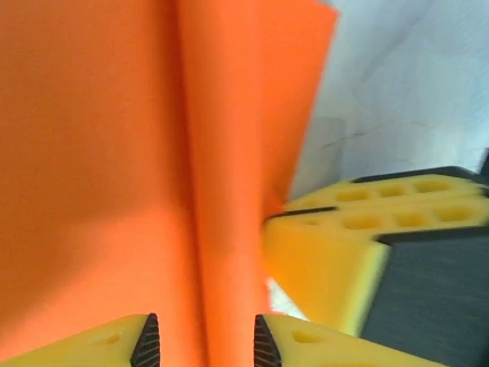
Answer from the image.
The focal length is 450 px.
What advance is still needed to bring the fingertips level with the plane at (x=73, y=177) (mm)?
18 millimeters.
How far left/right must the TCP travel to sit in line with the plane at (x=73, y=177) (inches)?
Left 1.1 inches.
